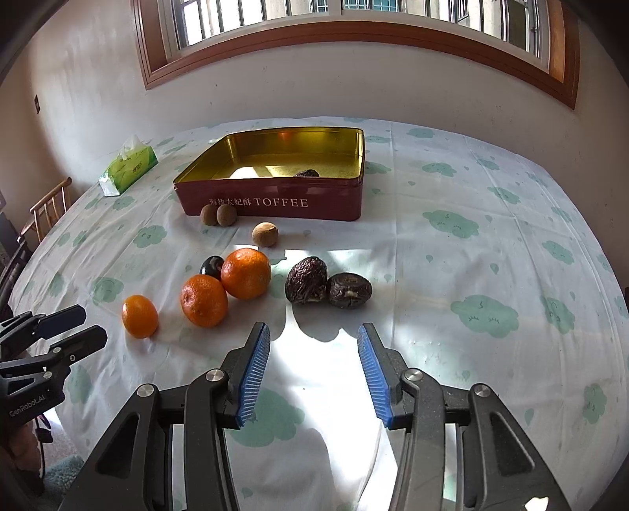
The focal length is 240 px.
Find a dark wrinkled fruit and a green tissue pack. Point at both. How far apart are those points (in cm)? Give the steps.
Dark wrinkled fruit: pixel (306, 281), depth ≈ 17.1 cm
Green tissue pack: pixel (136, 158), depth ≈ 39.6 cm
Offset across the image ≈ 46.6 cm
Depth offset = 39.6 − 17.1 = 22.5 cm
Distance = √(offset across the image² + depth offset²) = √(46.6² + 22.5²) = 51.7 cm
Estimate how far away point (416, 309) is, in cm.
18.0
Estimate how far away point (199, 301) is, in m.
0.162
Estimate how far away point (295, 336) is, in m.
0.175
